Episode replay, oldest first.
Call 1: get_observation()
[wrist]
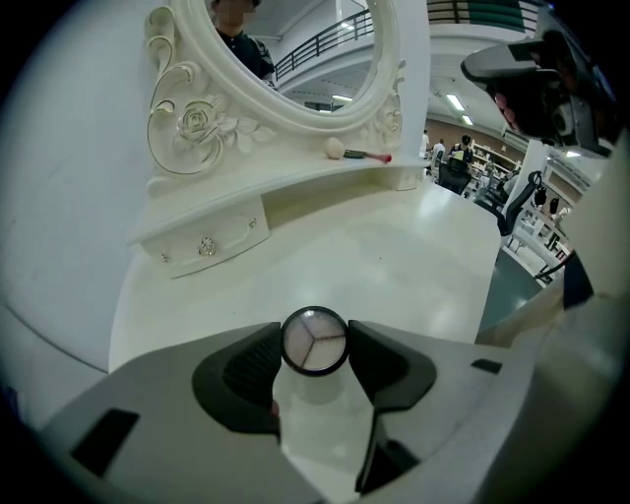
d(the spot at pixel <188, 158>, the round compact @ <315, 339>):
29.8 centimetres
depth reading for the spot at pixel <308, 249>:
21.2 centimetres
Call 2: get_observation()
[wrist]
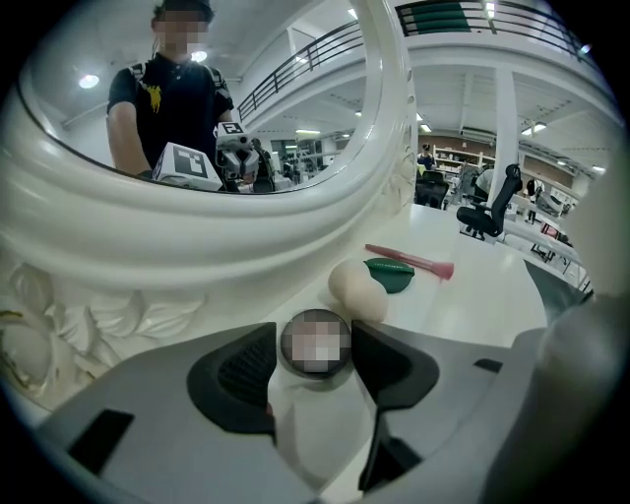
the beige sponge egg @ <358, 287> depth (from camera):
10.7 centimetres
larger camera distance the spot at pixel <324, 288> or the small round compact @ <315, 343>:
The spot at pixel <324, 288>
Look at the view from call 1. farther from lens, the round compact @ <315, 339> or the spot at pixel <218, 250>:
The spot at pixel <218, 250>
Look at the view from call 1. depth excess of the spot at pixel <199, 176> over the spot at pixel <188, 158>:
3.0 centimetres
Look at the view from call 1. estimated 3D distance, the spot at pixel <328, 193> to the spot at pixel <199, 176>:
28.1 centimetres
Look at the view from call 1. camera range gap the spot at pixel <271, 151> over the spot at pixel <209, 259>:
8.0 centimetres
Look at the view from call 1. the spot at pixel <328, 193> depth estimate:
36.0 centimetres
